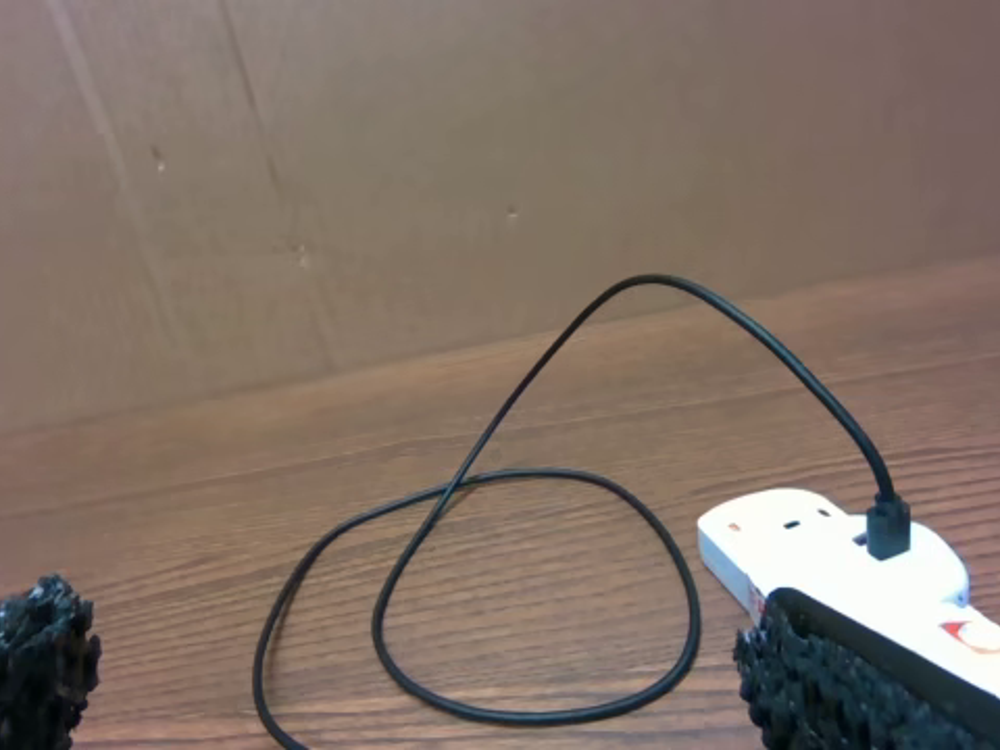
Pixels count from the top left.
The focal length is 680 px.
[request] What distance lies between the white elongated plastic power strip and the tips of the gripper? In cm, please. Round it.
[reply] Roughly 26 centimeters
